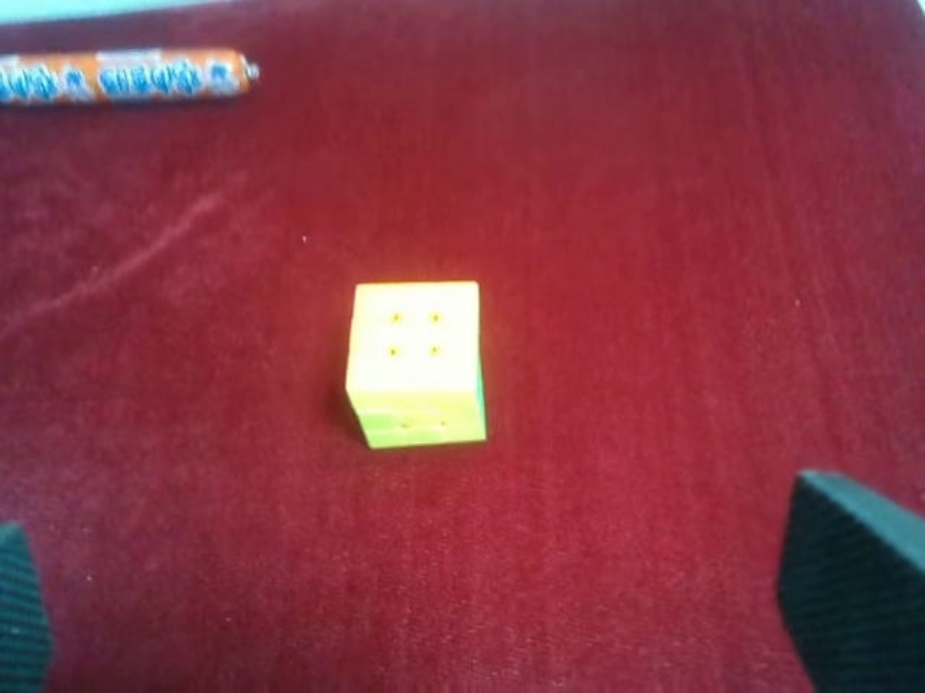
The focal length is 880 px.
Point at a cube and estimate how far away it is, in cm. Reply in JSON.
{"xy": [412, 364], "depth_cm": 36.7}
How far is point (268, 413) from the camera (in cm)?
42.7
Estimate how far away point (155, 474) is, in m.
0.413
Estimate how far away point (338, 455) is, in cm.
41.2
